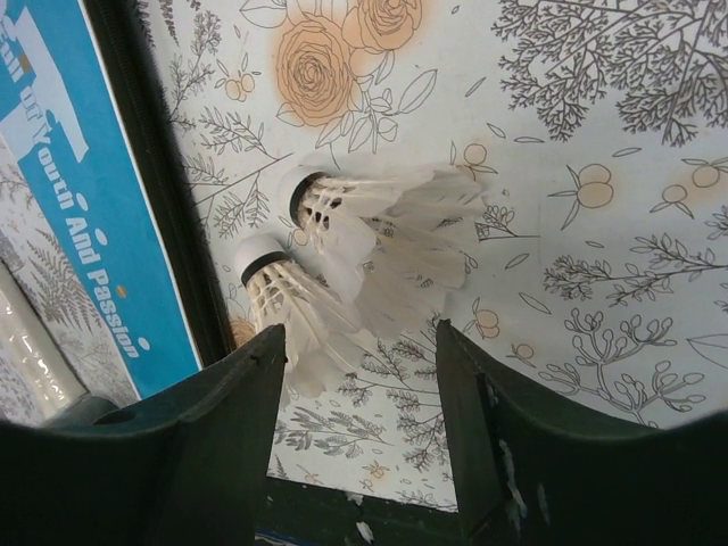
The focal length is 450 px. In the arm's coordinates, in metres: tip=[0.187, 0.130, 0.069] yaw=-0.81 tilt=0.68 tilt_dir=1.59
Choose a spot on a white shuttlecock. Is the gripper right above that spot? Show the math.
White shuttlecock: at (334, 355)
Spot straight below the gripper: (431, 273)
Offset right in the image ≈ -0.047 m
Offset up in the image ≈ -0.056 m
Image right, in the arm's axes = (cos(yaw), sin(yaw)) = (cos(-0.81), sin(-0.81)) = (0.689, -0.724)
Image up, in the arm's axes = (-sin(yaw), cos(yaw)) = (0.724, 0.689)
Move = offset right × image right + offset up × image up = -0.047 × (0.689, -0.724) + (-0.056) × (0.724, 0.689) = (-0.073, -0.005) m
Target = tip + move = (0.187, 0.130) + (-0.073, -0.005) = (0.114, 0.125) m
Length of the move = √((-0.073)² + (-0.005)²) = 0.073 m
Lined up (within 0.02 m)? 0.073 ≥ 0.02, so no
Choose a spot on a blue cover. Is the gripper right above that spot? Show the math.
Blue cover: at (61, 131)
Spot straight below the gripper: (431, 273)
Offset right in the image ≈ -0.237 m
Offset up in the image ≈ 0.048 m
Image right, in the arm's axes = (cos(yaw), sin(yaw)) = (cos(-0.81), sin(-0.81)) = (0.689, -0.724)
Image up, in the arm's axes = (-sin(yaw), cos(yaw)) = (0.724, 0.689)
Move = offset right × image right + offset up × image up = -0.237 × (0.689, -0.724) + 0.048 × (0.724, 0.689) = (-0.129, 0.205) m
Target = tip + move = (0.187, 0.130) + (-0.129, 0.205) = (0.058, 0.335) m
Length of the move = √((-0.129)² + 0.205²) = 0.242 m
Lined up (within 0.02 m)? 0.242 ≥ 0.02, so no
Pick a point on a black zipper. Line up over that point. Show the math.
Black zipper: at (122, 54)
Spot straight below the gripper: (431, 273)
Offset right in the image ≈ -0.161 m
Offset up in the image ≈ 0.089 m
Image right, in the arm's axes = (cos(yaw), sin(yaw)) = (cos(-0.81), sin(-0.81)) = (0.689, -0.724)
Image up, in the arm's axes = (-sin(yaw), cos(yaw)) = (0.724, 0.689)
Move = offset right × image right + offset up × image up = -0.161 × (0.689, -0.724) + 0.089 × (0.724, 0.689) = (-0.046, 0.178) m
Target = tip + move = (0.187, 0.130) + (-0.046, 0.178) = (0.141, 0.308) m
Length of the move = √((-0.046)² + 0.178²) = 0.184 m
Lined up before the move (within 0.02 m)? 0.184 ≥ 0.02, so no
